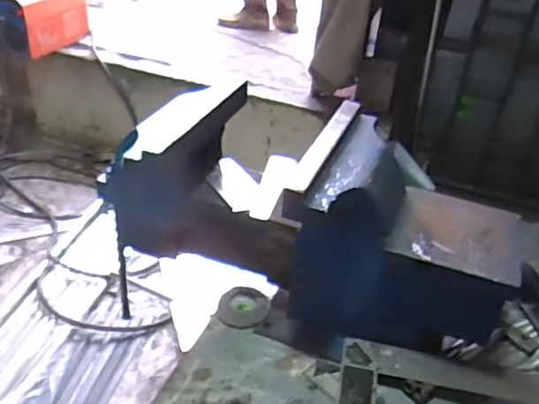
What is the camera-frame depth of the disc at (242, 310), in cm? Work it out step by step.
Edge pixels: (217, 307), (270, 307)
Real size across the line of sight: about 7.5 cm
Size in the image = 270 - 217 = 53 px
Focal length: about 550 px
Depth = focal length * real size / size in the image = 550 * 7.5 / 53 = 77.8 cm
